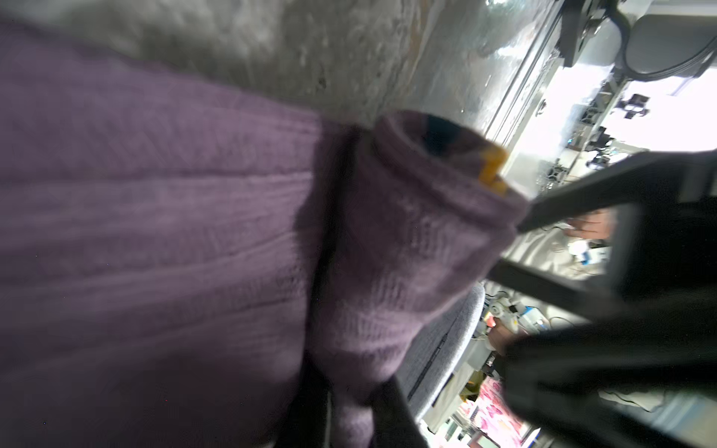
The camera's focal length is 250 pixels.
What's the straight distance from the point at [458, 47] over to the point at [539, 96]?
(A) 311 mm
(B) 146 mm
Answer: B
For my depth test, please say which of the point at [392, 61] and the point at [651, 204] is the farther object.
(A) the point at [651, 204]
(B) the point at [392, 61]
Answer: A
The point at [548, 196] and the point at [387, 54]: distance?
(A) 77 mm
(B) 157 mm
(C) 318 mm
Answer: A
Which of the point at [458, 47] and the point at [539, 96] is at the greater distance from the camera?
(A) the point at [539, 96]
(B) the point at [458, 47]
Answer: A
How far away from the viewer does the point at [500, 113] sit?
(A) 283 mm
(B) 148 mm
Answer: B
